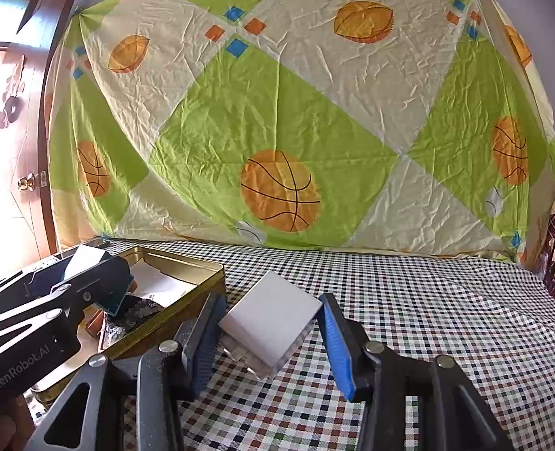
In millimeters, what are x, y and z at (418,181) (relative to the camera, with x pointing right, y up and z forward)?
(275, 88, 423)

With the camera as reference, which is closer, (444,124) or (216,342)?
(216,342)

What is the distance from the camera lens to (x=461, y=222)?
42.0cm

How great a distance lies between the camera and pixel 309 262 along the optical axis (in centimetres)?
46.3

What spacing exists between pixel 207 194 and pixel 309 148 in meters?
0.227

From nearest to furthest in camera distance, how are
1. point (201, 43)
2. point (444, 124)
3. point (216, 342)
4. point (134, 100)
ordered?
point (216, 342) → point (444, 124) → point (201, 43) → point (134, 100)

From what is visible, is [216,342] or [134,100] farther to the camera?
[134,100]

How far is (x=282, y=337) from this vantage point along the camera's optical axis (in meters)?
0.095

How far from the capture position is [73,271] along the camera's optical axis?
118mm

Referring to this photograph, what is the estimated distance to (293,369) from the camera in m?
0.210

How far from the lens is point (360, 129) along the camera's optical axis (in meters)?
0.421

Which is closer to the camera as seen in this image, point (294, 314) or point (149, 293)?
point (294, 314)

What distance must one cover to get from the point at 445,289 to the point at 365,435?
1.301 feet

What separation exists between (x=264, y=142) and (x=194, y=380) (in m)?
0.441

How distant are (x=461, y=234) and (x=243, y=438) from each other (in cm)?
52.9

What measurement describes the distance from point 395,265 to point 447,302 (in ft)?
0.478

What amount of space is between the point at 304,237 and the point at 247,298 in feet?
1.287

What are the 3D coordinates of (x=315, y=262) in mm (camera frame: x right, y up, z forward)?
(72, -69, 464)

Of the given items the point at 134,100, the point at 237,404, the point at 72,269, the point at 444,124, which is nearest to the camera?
the point at 72,269

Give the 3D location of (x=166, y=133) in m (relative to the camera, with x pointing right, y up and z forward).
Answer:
(-0.239, 0.201, 0.475)

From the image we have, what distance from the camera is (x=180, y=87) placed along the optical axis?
0.446 m

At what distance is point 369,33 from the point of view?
367 millimetres

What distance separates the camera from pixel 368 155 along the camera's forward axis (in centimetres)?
43.0
